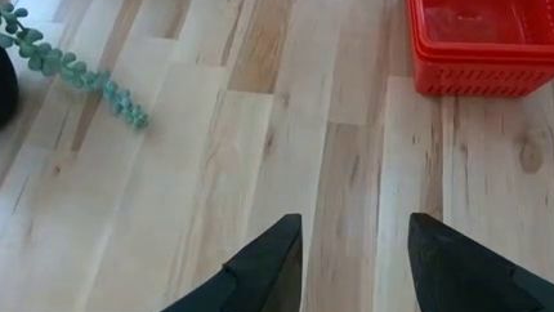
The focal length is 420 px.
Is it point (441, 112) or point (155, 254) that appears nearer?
point (155, 254)

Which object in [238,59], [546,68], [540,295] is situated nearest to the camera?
[540,295]

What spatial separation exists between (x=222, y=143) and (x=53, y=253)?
0.132 m

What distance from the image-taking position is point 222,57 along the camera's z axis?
35.0 cm

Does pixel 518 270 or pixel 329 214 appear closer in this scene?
pixel 518 270

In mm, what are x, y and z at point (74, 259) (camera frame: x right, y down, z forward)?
(-131, 68, 286)

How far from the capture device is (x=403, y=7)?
361 mm

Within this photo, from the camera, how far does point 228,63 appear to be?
346 mm

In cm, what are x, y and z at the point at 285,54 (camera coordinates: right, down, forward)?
(0.8, -8.3, 34.6)

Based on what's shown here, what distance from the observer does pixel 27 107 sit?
343 mm

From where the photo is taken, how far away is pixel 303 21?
36.1 centimetres

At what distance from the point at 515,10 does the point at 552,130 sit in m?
0.116

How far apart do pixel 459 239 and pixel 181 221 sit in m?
0.232

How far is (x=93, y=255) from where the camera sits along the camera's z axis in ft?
0.938

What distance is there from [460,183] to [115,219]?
0.790 ft

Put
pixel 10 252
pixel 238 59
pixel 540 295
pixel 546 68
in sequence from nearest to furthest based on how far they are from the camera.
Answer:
pixel 540 295, pixel 546 68, pixel 10 252, pixel 238 59

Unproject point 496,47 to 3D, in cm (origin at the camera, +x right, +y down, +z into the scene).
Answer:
(14.2, -7.1, 25.6)

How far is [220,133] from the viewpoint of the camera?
12.54 inches

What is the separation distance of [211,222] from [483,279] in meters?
0.237

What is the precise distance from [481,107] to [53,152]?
0.323 meters

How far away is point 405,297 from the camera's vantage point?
254 millimetres

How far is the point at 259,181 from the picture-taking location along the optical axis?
0.980 feet

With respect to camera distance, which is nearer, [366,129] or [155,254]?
[155,254]
